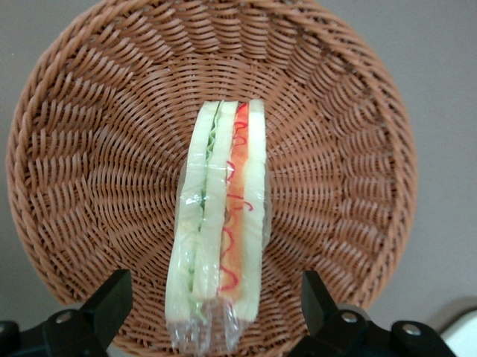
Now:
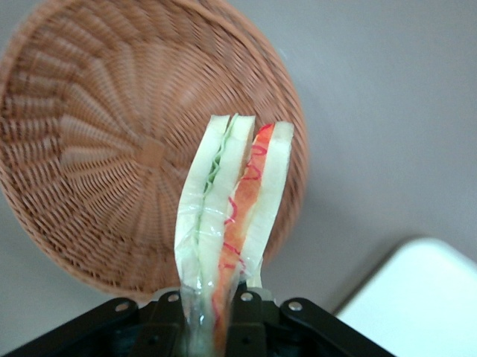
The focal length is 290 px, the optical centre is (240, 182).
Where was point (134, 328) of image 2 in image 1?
on the gripper
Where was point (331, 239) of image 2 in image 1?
[392, 299]
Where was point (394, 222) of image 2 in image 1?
[461, 285]
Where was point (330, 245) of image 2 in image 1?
[390, 305]
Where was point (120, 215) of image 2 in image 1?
[154, 254]
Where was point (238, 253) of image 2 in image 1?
moved
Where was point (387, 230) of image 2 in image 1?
[453, 294]
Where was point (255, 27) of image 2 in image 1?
[381, 65]
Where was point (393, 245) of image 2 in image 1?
[456, 311]
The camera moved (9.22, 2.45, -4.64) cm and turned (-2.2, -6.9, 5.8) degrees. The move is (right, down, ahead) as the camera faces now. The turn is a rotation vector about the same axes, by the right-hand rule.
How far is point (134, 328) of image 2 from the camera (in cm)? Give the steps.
Match in image 1: it moves with the camera, so can't triangulate
Depth ≈ 10.6 cm
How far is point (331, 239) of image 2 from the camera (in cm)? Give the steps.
Match in image 1: (392, 299)
Lens distortion: small
Without the rotation = (392, 299) rotated by (2.2, 6.9, -5.8) degrees = (449, 276)
Shift in x = 449 - 331 = 118 px
Pixels from centre = 449 - 240 = 209 px
Depth = (focal length * move right - pixels from centre * move ahead) / shift = (290 * 9.22 - 209 * (-4.64)) / 118 = (2673.8 - (-969.76)) / 118 = 3643.56 / 118 = 30.9 cm
